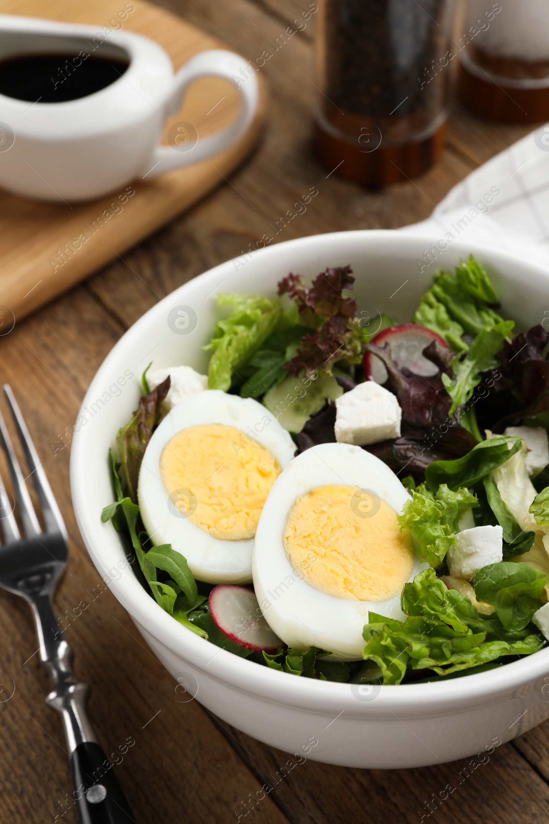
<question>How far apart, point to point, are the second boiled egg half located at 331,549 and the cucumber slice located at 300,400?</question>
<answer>about 58 mm</answer>
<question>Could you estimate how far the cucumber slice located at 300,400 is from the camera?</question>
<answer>about 331 mm</answer>
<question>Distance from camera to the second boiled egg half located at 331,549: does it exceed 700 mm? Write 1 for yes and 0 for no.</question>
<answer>0</answer>
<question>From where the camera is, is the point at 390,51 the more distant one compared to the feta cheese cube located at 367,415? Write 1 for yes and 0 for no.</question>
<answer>1</answer>
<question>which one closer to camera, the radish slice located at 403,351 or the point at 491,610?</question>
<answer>the point at 491,610</answer>
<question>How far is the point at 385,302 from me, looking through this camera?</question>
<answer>about 349 mm</answer>
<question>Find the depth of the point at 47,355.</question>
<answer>about 401 mm</answer>
